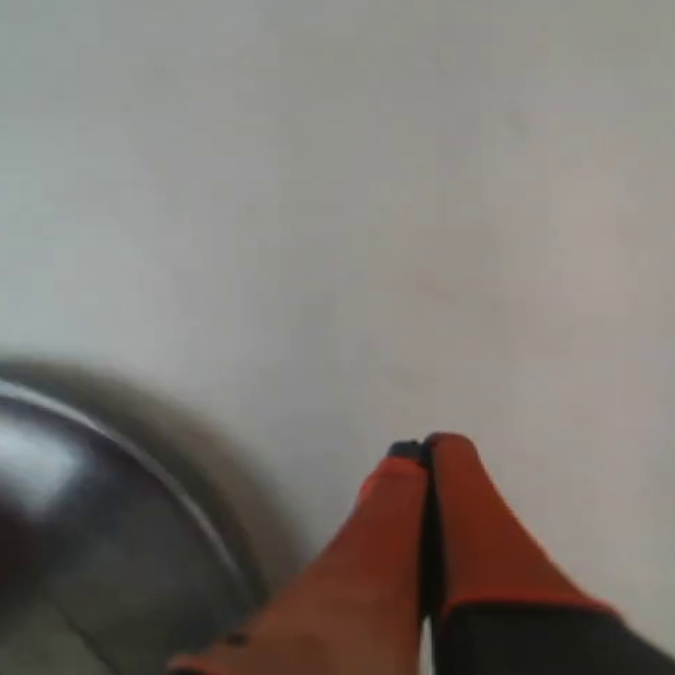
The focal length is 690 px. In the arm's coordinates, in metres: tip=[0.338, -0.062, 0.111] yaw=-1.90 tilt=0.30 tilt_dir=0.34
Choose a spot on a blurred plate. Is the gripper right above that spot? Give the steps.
Blurred plate: pixel (71, 522)
Spot straight below the gripper: (496, 354)
Error right in the image ≈ -0.163 m
Error up in the image ≈ -0.074 m
Image right, in the arm's axes = (cos(yaw), sin(yaw)) = (cos(-1.90), sin(-1.90)) = (-0.323, -0.946)
Image up, in the arm's axes = (-sin(yaw), cos(yaw)) = (0.946, -0.323)
Move = error right × image right + error up × image up = -0.163 × (-0.323, -0.946) + (-0.074) × (0.946, -0.323) = (-0.017, 0.178) m
New position = tip + move = (0.338, -0.062) + (-0.017, 0.178) = (0.321, 0.116) m
Length of the move = √((-0.017)² + 0.178²) = 0.179 m
Lined up (within 0.02 m)? 0.179 ≥ 0.02, so no
